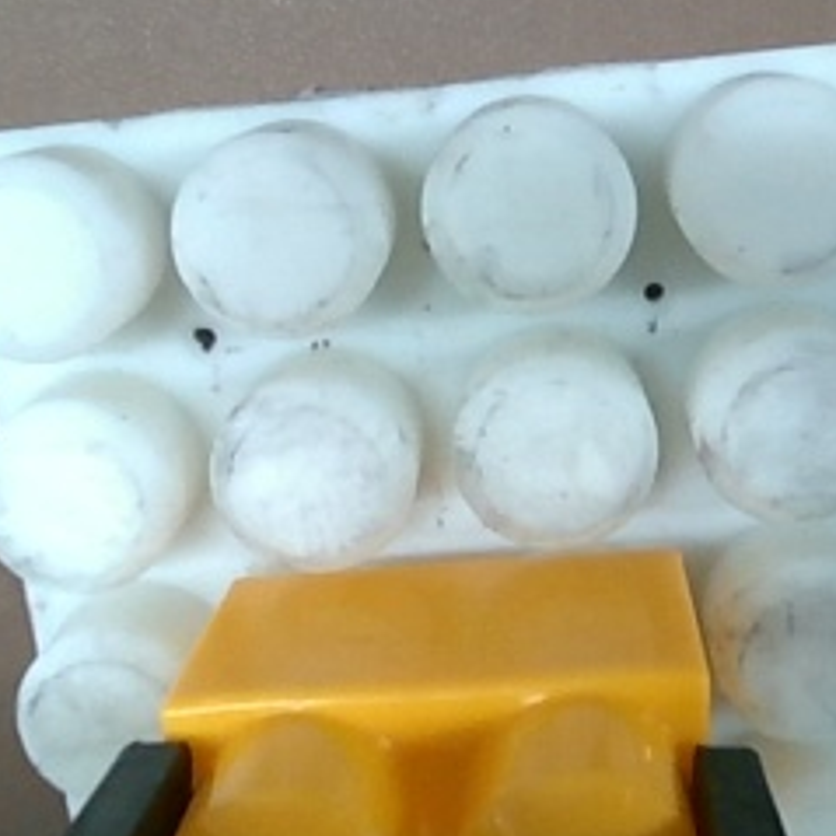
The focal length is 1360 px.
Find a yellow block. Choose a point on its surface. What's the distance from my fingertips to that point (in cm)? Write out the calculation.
Where the fingertips would meet: pixel (440, 814), depth ≈ 16.4 cm
Yellow block: pixel (438, 739), depth ≈ 15.1 cm
Ahead = object depth - fingertip depth = 15.1 - 16.4 = -1.3 cm
Right of the fingertips ≈ 0.1 cm
Down from the fingertips ≈ -1.3 cm
Distance = √(ahead² + right² + down²) = √((-1.3)² + 0.1² + (-1.3)²) = 1.8 cm
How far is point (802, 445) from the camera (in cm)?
18.1
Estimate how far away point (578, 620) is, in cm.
16.7
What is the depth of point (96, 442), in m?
0.181
